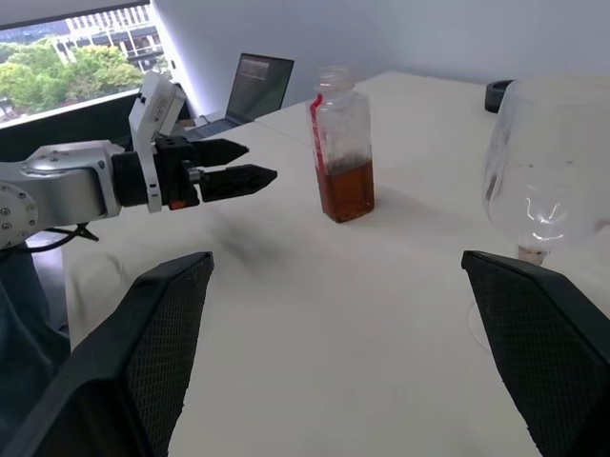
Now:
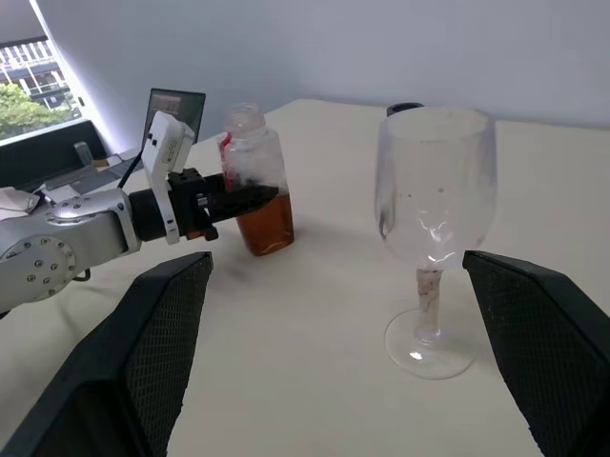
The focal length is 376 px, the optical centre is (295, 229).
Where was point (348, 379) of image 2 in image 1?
[420, 353]
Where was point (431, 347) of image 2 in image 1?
hidden
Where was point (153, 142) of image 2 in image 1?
moved
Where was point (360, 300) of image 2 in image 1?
[440, 277]
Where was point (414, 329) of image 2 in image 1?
hidden
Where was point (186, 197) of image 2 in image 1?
moved
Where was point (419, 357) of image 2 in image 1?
hidden
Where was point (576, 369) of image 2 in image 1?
on the gripper
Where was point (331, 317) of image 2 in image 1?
[407, 290]
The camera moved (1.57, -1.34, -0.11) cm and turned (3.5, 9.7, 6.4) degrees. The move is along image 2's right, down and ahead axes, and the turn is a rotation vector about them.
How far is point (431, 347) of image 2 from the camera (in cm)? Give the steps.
Match in image 1: hidden, so can't triangulate
Depth ≈ 28.7 cm
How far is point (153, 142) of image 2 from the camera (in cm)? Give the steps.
Match in image 1: it moved, so can't triangulate
Depth ≈ 31.6 cm
